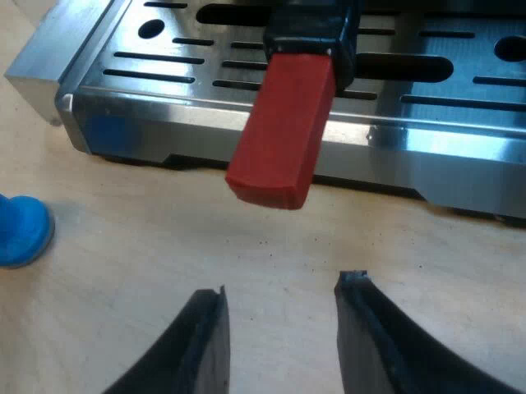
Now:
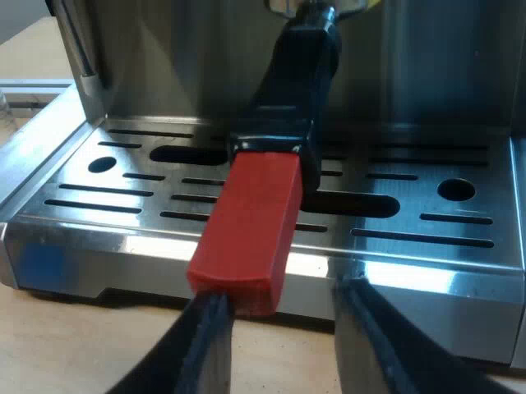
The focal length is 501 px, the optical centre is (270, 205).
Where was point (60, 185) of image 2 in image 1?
[115, 54]
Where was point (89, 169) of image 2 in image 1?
[140, 34]
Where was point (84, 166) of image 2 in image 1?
[134, 31]
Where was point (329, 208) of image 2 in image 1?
[380, 72]
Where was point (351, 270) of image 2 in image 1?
[399, 139]
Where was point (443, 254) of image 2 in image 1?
[495, 121]
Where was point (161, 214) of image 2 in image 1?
[213, 83]
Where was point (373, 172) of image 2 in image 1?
[428, 29]
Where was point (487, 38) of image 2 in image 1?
out of view
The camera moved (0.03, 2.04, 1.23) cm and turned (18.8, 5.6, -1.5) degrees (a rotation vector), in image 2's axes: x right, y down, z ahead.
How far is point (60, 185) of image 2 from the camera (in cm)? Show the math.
Match in image 1: (115, 54)
Lens distortion: small
Corrected for the turn = (115, 54) rotated by (-18.8, -5.6, 1.5) degrees = (69, 216)
Shift in y = 216 - 185 = 31 px
Pixels from centre = 216 - 205 = 11 px
Depth = (focal length * move down - pixels from centre * move ahead) / shift = (501 * 2.04 - 11 * 1.23) / 31 = (1022.04 - 13.53) / 31 = 1008.51 / 31 = 32.5 cm
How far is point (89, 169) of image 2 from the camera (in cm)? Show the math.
Match in image 1: (140, 34)
Lens distortion: small
Corrected for the turn = (140, 34) rotated by (-18.8, -5.6, 1.5) degrees = (97, 199)
Shift in y = 199 - 169 = 30 px
Pixels from centre = 199 - 205 = -6 px
Depth = (focal length * move down - pixels from centre * move ahead) / shift = (501 * 2.04 - (-6) * 1.23) / 30 = (1022.04 - (-7.38)) / 30 = 1029.42 / 30 = 34.3 cm
